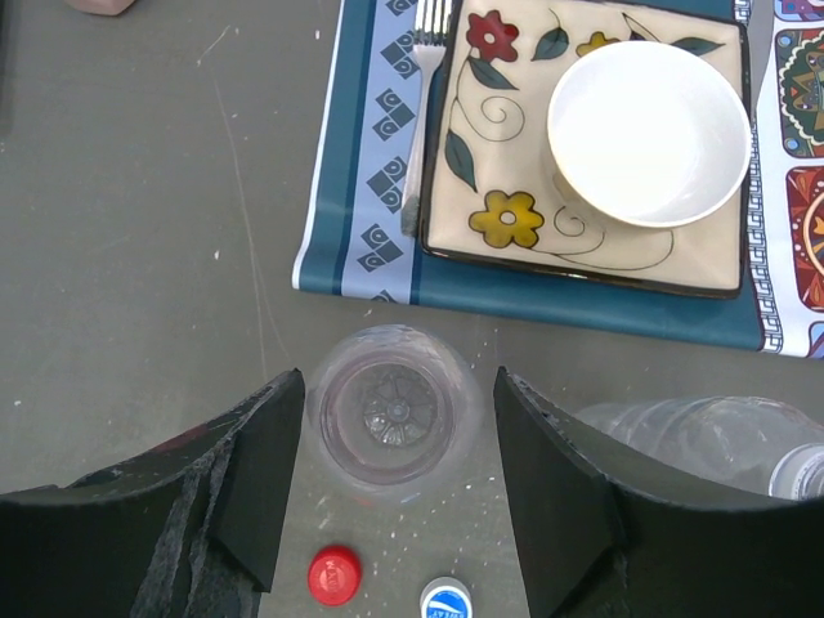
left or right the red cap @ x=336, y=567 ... left
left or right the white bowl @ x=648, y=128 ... right
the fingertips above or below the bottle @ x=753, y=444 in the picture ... above
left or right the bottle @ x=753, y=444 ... right
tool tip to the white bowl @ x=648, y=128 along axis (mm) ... 205
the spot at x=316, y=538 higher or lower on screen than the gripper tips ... lower
